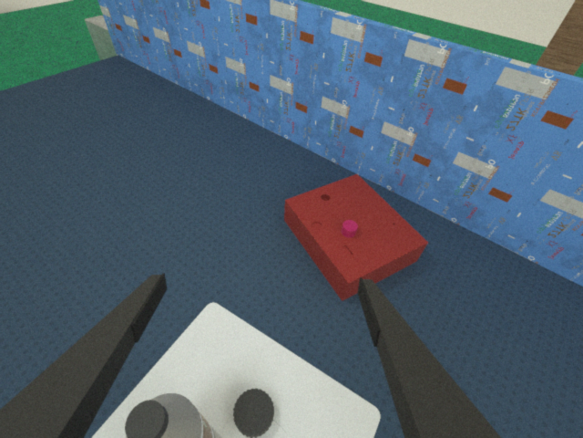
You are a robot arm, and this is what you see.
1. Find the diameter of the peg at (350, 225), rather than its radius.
2.6cm.
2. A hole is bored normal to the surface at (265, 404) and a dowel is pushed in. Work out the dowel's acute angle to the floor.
90°.
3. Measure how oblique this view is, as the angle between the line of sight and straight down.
42°.
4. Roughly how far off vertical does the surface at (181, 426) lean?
28°.
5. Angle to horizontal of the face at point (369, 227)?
0°.
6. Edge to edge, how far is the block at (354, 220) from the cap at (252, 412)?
18.8cm.
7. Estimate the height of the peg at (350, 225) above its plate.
1.8cm.
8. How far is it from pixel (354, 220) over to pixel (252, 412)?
34.4cm.
